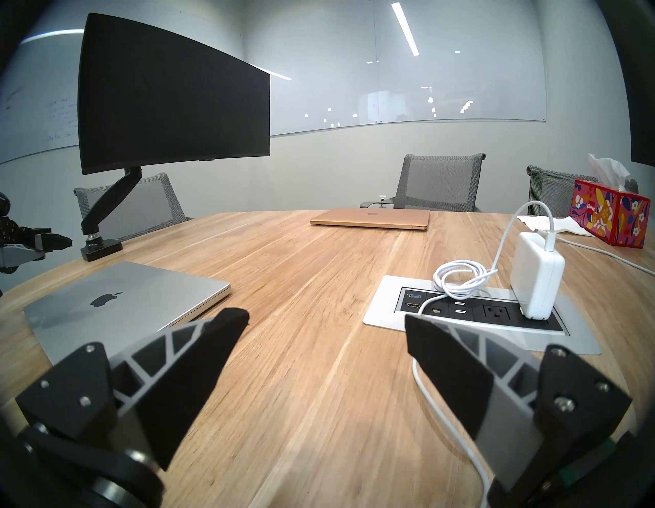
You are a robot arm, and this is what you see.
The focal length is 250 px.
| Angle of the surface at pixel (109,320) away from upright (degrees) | 89° |
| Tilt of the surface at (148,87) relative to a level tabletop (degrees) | 83° |
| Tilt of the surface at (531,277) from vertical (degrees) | 1° |
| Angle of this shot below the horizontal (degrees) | 21° |
